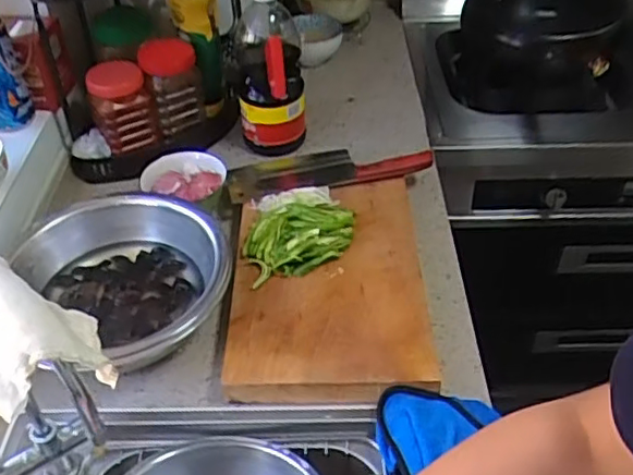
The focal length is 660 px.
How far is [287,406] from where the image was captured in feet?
2.446

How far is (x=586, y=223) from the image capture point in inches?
49.06

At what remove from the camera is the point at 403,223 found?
92.5cm

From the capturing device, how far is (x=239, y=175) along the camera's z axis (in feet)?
3.489

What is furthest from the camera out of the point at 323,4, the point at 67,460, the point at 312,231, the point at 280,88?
the point at 323,4

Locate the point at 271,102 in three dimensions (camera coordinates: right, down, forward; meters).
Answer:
(-0.069, -0.208, 1.028)

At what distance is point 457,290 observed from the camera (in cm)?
87.6

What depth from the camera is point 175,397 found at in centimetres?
76.0

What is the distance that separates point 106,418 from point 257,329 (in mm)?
195

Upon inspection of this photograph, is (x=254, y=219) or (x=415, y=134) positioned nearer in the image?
(x=254, y=219)

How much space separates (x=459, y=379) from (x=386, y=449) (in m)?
0.138

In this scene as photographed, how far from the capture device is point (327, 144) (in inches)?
44.94

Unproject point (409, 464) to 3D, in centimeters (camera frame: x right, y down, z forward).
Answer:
(9.4, 23.0, 67.5)

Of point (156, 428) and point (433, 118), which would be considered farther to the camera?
point (433, 118)

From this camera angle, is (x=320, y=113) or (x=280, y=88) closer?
(x=280, y=88)

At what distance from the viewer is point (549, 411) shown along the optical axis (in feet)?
1.481

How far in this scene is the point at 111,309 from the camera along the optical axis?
82.4 centimetres

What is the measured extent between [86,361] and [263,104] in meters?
0.660

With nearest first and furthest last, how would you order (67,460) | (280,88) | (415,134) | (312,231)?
(67,460) < (312,231) < (280,88) < (415,134)

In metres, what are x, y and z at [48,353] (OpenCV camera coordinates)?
(-0.174, 0.075, 0.430)

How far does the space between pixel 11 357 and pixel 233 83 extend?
2.559ft

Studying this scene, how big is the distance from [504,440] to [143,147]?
0.779 meters

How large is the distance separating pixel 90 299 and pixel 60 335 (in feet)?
1.355
